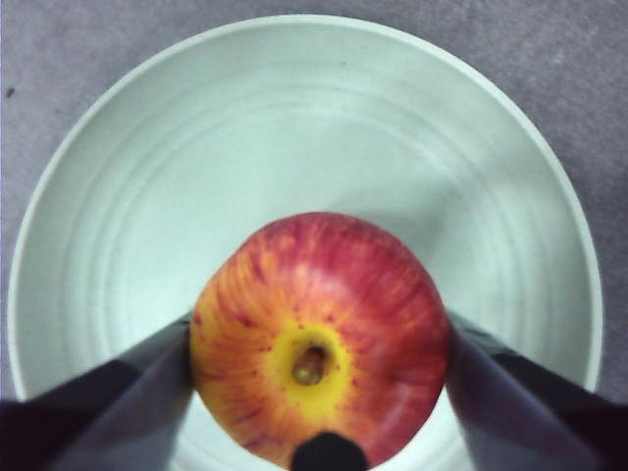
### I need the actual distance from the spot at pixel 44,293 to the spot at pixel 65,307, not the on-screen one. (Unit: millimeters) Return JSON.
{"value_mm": 10}

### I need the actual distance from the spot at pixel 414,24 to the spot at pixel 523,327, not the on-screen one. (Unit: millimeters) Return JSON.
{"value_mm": 126}

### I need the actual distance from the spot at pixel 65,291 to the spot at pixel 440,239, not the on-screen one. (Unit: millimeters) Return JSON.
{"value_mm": 148}

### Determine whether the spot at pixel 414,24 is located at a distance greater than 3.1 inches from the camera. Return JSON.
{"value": true}

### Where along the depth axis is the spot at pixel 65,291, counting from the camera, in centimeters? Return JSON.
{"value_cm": 17.5}

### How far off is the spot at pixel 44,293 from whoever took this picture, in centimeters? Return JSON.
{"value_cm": 16.9}

